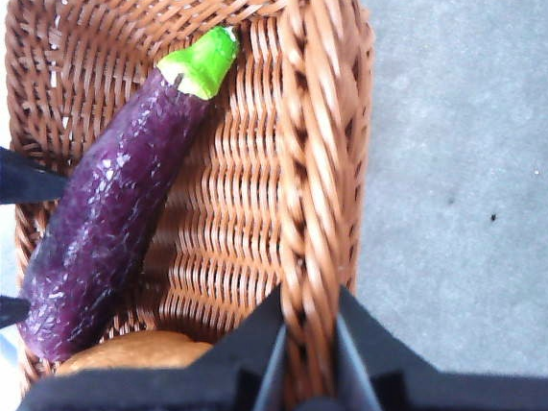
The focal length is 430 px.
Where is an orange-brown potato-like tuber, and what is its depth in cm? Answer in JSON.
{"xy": [134, 352], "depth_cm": 17.3}
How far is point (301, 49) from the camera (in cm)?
10.5
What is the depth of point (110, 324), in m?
0.218
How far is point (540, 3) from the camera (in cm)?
24.9
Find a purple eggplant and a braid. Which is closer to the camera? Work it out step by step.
Purple eggplant: at (107, 223), depth ≈ 18.4 cm
Braid: at (307, 330), depth ≈ 9.9 cm
Depths: 9.9 < 18.4
Closer: braid
